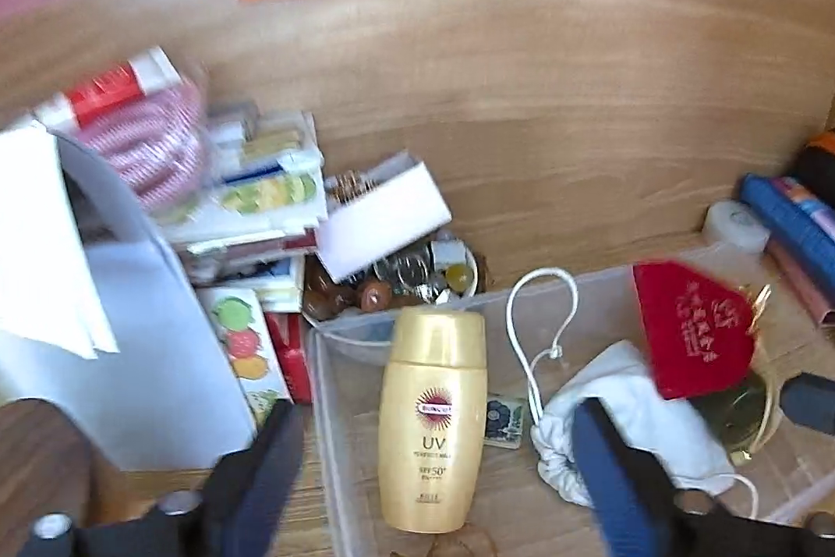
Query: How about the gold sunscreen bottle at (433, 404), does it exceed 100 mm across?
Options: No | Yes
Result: No
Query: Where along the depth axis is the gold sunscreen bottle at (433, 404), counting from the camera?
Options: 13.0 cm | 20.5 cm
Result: 20.5 cm
